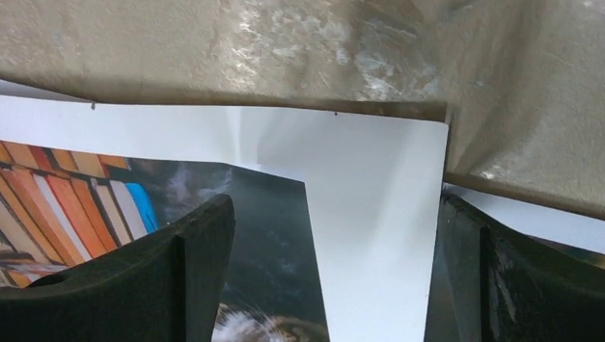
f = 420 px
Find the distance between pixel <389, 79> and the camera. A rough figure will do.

The camera is separated from pixel <389, 79> by 0.12 meters.

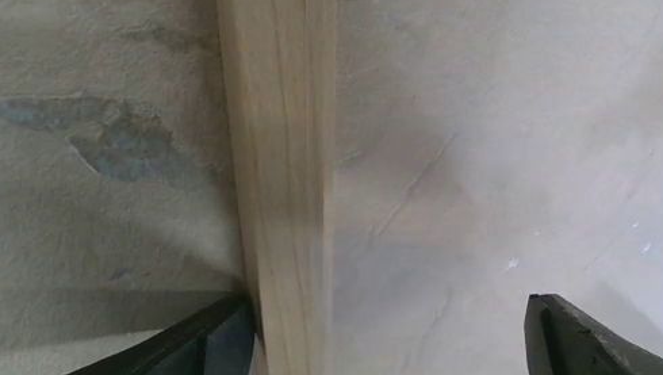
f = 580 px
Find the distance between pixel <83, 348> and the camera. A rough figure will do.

The camera is separated from pixel <83, 348> by 0.14 meters.

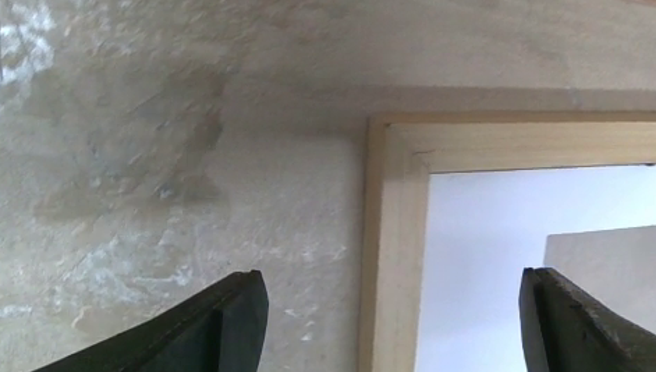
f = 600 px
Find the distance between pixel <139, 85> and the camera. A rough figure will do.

The camera is separated from pixel <139, 85> by 0.17 meters.

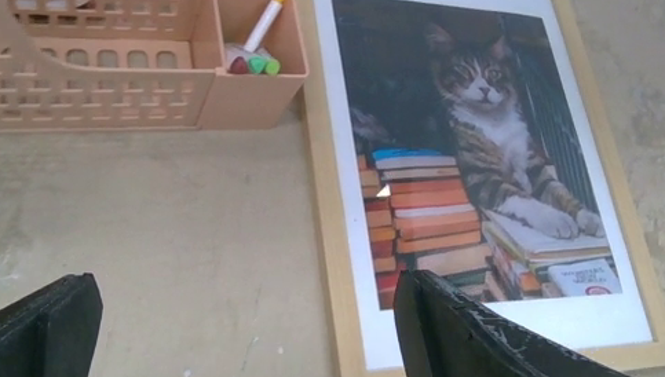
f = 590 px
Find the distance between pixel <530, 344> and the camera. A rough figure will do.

The camera is separated from pixel <530, 344> by 0.10 meters.

